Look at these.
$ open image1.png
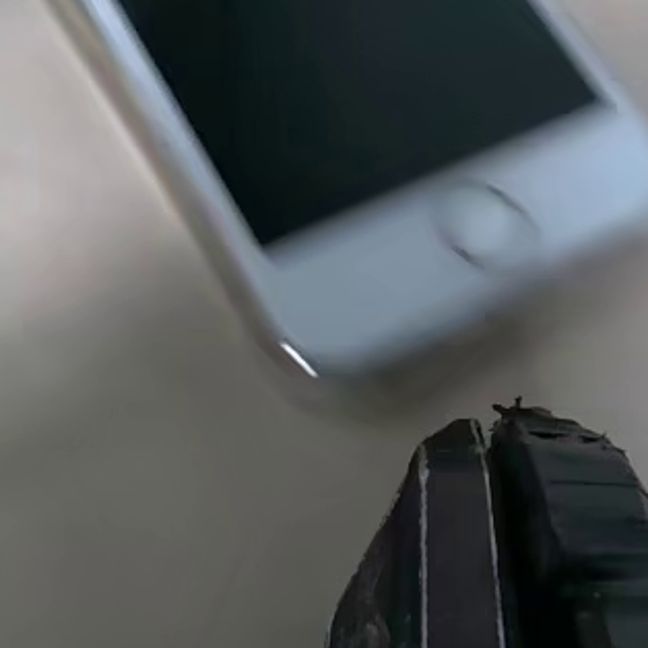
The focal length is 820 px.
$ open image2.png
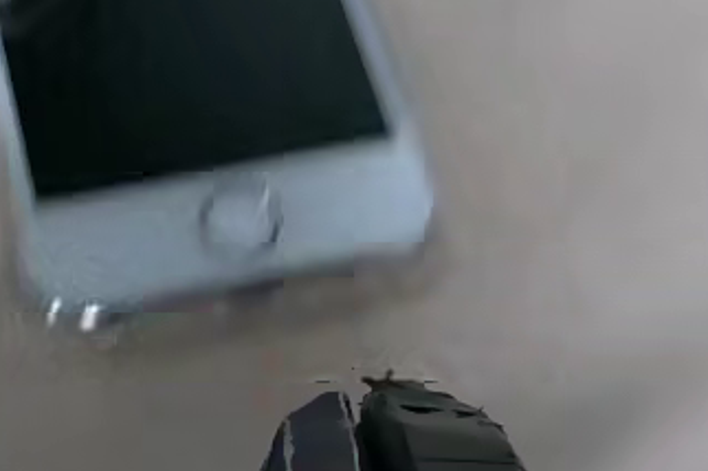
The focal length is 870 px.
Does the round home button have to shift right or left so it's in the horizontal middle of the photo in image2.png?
Right.
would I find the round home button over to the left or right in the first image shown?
Right.
